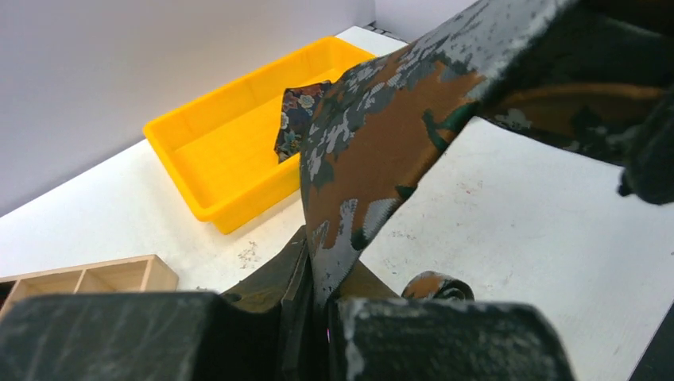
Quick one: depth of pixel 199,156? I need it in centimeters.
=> Roughly 55.5 centimeters from the viewpoint.
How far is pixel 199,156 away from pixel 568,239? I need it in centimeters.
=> Looks like 52.2 centimeters.
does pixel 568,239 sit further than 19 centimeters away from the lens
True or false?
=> True
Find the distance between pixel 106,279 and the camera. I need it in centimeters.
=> Depth: 39.0 centimeters.
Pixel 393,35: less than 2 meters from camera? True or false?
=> True
